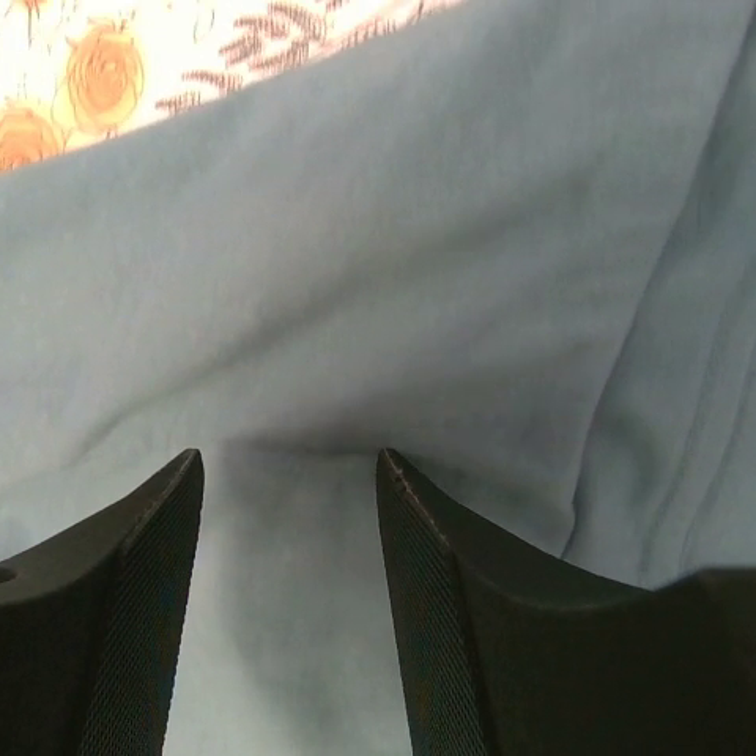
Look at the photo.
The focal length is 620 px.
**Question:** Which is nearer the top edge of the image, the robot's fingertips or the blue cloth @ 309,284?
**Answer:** the blue cloth @ 309,284

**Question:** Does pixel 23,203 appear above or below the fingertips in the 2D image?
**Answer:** above

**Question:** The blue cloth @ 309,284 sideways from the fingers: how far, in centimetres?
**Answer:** 0.5 centimetres to the right

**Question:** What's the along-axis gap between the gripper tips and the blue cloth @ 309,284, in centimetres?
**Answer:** 3.8 centimetres

